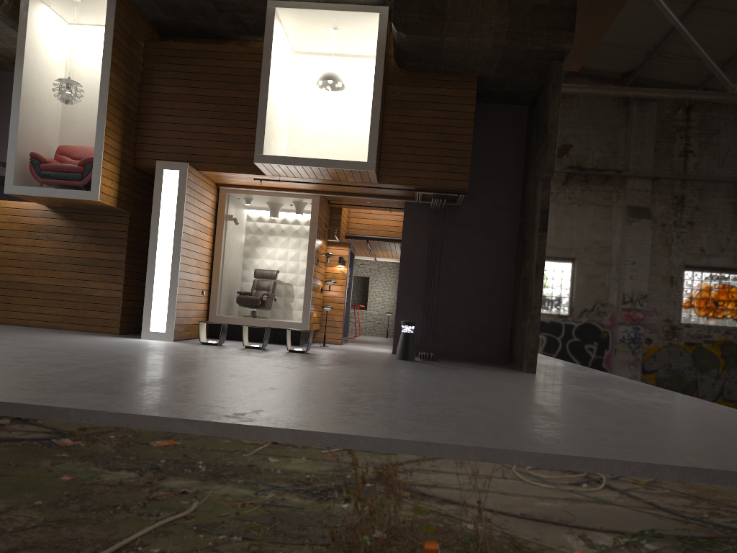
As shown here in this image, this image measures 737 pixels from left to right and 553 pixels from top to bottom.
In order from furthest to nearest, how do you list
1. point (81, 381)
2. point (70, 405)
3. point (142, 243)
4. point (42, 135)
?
point (142, 243) → point (42, 135) → point (81, 381) → point (70, 405)

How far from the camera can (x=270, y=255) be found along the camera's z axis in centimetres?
1431

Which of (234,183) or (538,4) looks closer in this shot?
(538,4)

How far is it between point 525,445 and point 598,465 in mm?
453

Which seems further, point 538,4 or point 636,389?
point 538,4

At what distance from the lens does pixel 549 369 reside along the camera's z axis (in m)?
12.0

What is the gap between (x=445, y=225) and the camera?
495 inches

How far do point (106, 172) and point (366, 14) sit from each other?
5.01 m

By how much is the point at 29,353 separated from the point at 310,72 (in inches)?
299

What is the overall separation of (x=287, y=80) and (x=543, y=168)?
4952 millimetres

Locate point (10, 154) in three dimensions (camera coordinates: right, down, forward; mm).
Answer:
(-5874, -2524, 10458)

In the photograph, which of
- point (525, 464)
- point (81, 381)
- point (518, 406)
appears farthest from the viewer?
point (518, 406)

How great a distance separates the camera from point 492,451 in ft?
12.9

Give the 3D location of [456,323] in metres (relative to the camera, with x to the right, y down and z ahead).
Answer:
(1.73, 0.30, 12.53)

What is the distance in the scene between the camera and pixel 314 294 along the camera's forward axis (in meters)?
13.0

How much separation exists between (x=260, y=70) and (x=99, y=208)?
3.78m

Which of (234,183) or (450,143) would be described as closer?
(450,143)

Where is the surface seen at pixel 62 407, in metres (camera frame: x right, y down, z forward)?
(-1.96, 0.64, 4.09)

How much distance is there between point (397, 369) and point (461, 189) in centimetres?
378

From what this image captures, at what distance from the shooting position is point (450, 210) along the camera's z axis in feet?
41.2

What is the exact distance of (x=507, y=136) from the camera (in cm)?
1252

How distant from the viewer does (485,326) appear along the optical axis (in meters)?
12.5

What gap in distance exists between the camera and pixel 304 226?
563 inches
